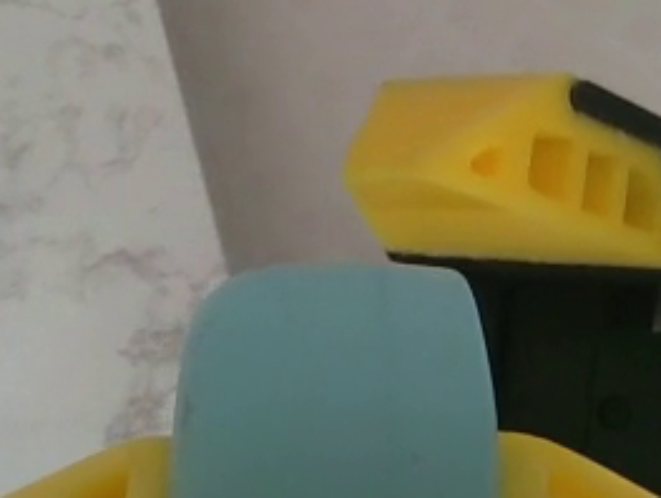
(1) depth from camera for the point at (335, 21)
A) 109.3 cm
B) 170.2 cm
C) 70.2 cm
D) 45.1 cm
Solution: C) 70.2 cm
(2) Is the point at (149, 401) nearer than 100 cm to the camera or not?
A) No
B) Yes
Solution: B) Yes
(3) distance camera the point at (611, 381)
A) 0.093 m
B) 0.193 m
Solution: B) 0.193 m
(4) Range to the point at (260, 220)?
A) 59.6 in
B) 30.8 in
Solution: B) 30.8 in
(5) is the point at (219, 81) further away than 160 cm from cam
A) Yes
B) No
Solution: B) No
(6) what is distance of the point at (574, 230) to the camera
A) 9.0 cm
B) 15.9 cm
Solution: B) 15.9 cm
